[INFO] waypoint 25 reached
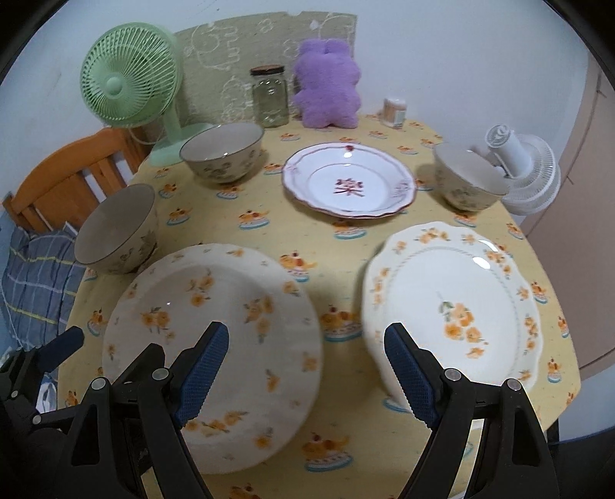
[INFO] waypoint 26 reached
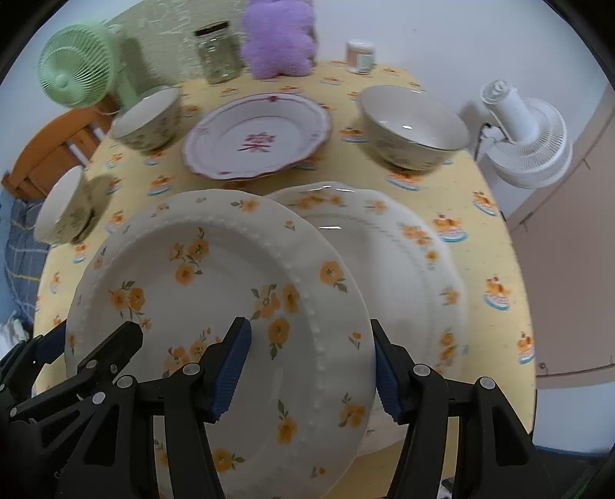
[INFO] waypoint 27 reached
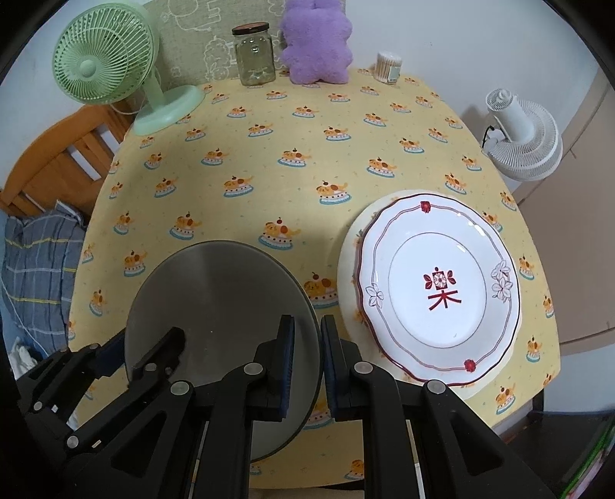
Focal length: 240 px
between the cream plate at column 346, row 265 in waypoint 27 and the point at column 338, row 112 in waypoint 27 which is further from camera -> the point at column 338, row 112 in waypoint 27
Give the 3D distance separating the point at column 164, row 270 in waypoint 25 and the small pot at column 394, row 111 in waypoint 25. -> around 21.2 inches
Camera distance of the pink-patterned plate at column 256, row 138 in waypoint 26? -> around 10.5 inches
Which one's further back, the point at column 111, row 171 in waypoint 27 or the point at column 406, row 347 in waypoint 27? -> the point at column 111, row 171 in waypoint 27
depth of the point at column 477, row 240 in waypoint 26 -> around 8.2 inches
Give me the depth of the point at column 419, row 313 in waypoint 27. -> around 7.5 inches
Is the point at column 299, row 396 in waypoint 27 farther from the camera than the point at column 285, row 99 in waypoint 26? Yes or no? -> no
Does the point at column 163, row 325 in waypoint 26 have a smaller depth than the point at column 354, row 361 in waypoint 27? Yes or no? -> no
